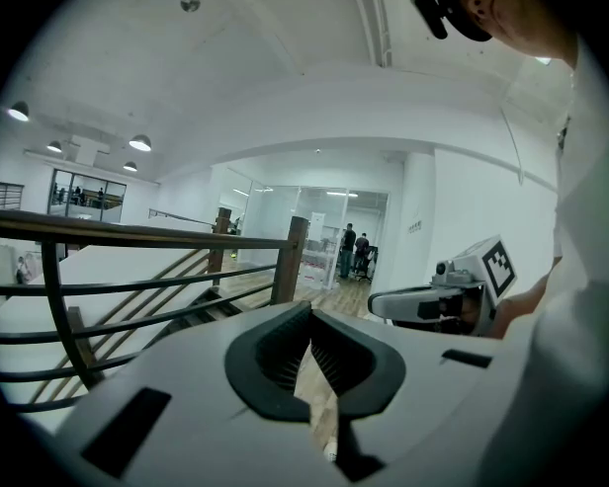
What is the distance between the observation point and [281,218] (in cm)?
396.9

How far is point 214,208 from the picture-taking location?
291.5 cm

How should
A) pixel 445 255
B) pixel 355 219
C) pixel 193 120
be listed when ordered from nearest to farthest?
pixel 445 255
pixel 193 120
pixel 355 219

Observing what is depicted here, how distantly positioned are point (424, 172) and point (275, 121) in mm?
1973

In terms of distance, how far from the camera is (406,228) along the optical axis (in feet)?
6.552

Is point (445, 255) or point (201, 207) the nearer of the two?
point (445, 255)

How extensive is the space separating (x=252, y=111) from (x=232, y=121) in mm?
476

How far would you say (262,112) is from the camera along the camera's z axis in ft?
5.859

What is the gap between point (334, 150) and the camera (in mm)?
3326

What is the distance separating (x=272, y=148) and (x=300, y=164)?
2.155 meters

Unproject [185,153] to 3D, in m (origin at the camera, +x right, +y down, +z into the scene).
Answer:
(-3.018, -2.240, 2.854)

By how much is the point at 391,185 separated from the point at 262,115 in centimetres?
278.1

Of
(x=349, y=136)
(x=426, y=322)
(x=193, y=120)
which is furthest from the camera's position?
(x=193, y=120)

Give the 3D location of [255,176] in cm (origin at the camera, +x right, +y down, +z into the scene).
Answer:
(-136.0, -185.3, 383.1)

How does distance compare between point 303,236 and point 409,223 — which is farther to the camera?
point 409,223

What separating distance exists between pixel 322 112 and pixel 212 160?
7.212 ft

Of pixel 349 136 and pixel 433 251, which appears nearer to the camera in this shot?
pixel 433 251

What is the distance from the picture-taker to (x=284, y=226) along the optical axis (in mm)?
3919

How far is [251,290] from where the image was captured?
1.072m

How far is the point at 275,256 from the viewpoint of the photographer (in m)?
3.964

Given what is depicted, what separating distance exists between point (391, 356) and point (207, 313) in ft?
7.639

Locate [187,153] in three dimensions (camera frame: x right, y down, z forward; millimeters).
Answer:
(-2896, -2186, 2805)

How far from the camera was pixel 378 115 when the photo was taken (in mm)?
1110
